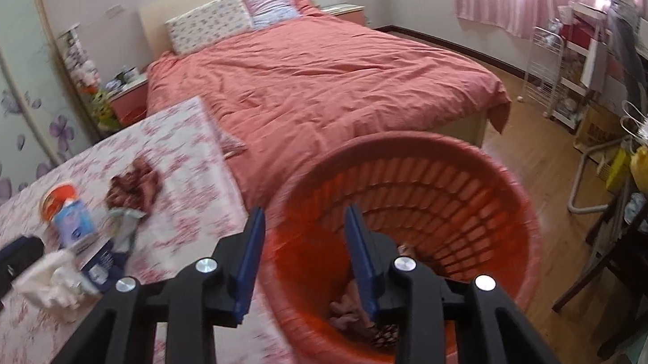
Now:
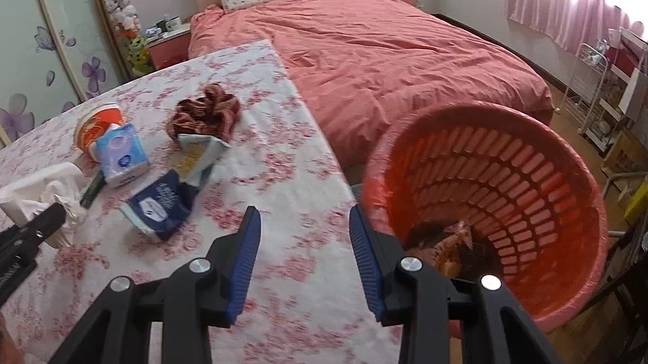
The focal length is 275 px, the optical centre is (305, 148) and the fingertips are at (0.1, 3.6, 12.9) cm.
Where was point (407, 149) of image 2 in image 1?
[313, 194]
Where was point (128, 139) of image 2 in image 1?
[78, 214]
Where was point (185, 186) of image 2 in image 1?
[114, 254]
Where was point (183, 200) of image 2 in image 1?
[116, 265]
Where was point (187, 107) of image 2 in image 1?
[118, 183]
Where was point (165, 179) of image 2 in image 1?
[106, 247]
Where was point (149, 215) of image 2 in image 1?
[96, 280]
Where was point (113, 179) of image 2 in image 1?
[72, 248]
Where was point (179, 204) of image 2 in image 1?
[116, 267]
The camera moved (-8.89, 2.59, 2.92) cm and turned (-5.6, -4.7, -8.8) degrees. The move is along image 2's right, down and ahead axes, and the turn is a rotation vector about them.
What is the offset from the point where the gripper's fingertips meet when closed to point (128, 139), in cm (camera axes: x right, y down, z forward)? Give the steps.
In image 1: (78, 214)
Lens distortion: too large to triangulate
Depth by eye ≈ 27.1 cm
Right of the camera ≈ -20.6 cm
Down from the camera ≈ -1.0 cm
From the fingertips = (right, down, depth) - fingertips = (-20.6, -1.0, 27.1) - (0.1, 3.6, 12.9) = (-20.7, -4.6, 14.2) cm
Between the fingers? no
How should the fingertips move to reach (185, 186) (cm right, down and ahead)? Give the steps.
In image 1: (114, 254)
Lens distortion: too large to triangulate
Depth by eye ≈ 21.7 cm
Right of the camera ≈ -10.2 cm
Down from the camera ≈ 3.2 cm
From the fingertips = (right, down, depth) - fingertips = (-10.2, 3.2, 21.7) - (0.1, 3.6, 12.9) = (-10.3, -0.4, 8.8) cm
Between the fingers? no
